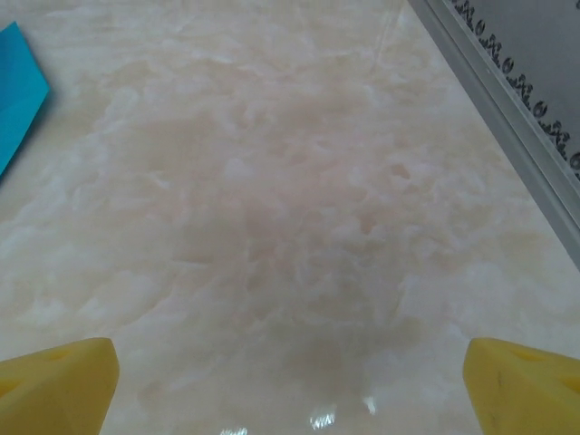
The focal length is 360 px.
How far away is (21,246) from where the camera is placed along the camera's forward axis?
0.197 metres

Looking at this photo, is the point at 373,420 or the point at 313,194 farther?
the point at 313,194

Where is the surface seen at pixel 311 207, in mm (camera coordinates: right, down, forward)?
(13, -9, 221)

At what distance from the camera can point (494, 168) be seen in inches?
9.62

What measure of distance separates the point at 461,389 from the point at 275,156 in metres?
0.170

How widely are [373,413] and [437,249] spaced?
99 millimetres

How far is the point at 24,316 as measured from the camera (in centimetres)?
18.0

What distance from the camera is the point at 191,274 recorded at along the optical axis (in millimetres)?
196

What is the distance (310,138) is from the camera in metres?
0.247

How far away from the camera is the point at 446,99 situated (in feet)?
0.897

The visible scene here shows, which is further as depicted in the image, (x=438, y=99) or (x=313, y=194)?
(x=438, y=99)

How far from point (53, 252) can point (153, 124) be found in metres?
0.103

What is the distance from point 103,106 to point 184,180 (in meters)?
0.089

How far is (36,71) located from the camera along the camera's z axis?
0.249 meters

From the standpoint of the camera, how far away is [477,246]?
0.215 meters

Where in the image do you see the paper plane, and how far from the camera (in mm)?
(18,91), 244 mm

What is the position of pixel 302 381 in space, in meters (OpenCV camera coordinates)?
(0.006, 0.079, 0.174)
